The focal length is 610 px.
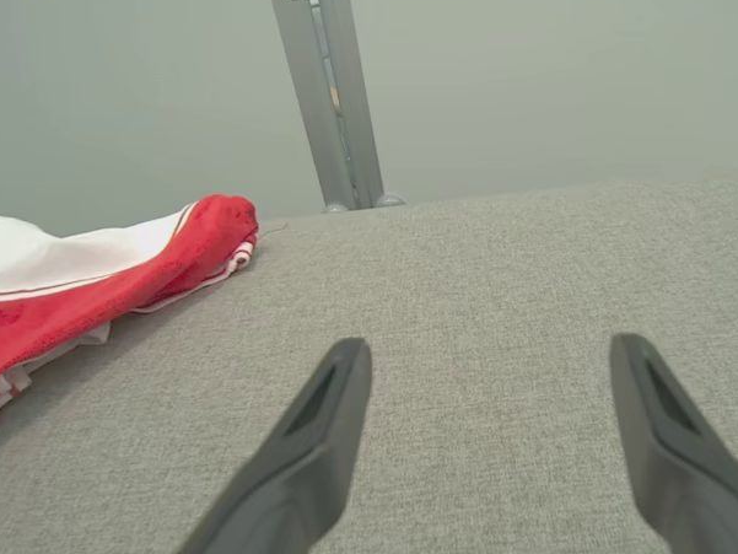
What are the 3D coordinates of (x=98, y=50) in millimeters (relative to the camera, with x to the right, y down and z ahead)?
(-279, -235, 685)

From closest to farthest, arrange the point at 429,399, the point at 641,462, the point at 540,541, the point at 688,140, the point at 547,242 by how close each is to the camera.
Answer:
the point at 641,462, the point at 540,541, the point at 429,399, the point at 547,242, the point at 688,140

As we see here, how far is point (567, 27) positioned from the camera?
2.104ft

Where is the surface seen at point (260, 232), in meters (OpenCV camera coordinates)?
(-0.073, -0.030, 0.433)

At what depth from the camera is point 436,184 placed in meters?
0.75

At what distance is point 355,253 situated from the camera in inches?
14.44

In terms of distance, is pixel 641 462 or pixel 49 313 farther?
pixel 49 313

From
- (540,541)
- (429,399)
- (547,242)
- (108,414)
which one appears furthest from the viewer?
(547,242)

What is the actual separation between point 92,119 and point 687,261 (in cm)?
65.4

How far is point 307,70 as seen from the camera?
0.69 meters

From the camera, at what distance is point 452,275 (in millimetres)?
322

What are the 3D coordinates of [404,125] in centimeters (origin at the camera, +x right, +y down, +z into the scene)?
(4.3, -17.5, 71.2)

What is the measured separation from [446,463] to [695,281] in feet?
0.54

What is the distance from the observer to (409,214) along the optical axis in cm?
42.1

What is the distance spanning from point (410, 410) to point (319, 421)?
157mm

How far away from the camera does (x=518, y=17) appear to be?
25.21 inches

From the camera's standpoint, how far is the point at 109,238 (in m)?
0.35

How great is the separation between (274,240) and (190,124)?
369 mm

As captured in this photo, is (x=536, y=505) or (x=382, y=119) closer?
(x=536, y=505)

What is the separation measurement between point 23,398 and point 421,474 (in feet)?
0.62

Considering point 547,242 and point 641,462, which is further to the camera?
point 547,242

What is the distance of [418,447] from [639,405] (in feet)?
0.48

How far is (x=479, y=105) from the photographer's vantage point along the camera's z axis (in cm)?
69.3
